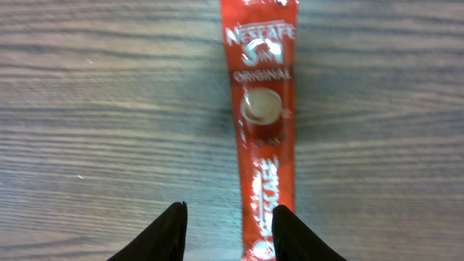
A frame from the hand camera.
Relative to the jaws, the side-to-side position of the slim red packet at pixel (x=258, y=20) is 1.3 centimeters to the right.
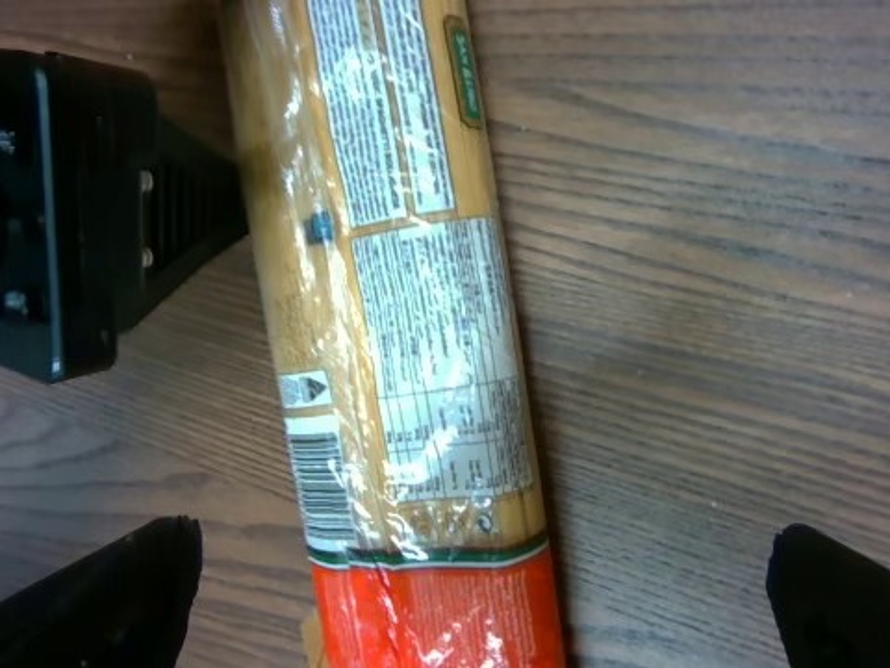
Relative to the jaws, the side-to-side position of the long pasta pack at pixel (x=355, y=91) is 3.8 centimeters to the left.
